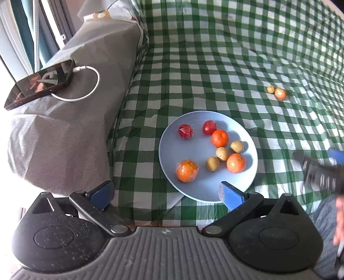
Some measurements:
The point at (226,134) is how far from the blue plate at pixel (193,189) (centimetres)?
12.8 cm

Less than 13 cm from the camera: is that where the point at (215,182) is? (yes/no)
No

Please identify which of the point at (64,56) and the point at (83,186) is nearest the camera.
The point at (83,186)

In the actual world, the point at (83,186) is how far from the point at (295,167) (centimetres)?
43.6 cm

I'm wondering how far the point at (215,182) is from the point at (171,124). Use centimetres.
14.0 cm

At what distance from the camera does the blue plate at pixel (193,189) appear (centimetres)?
26.6 cm

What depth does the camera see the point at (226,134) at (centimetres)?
30.5 cm

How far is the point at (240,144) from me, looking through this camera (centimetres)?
30.0 cm

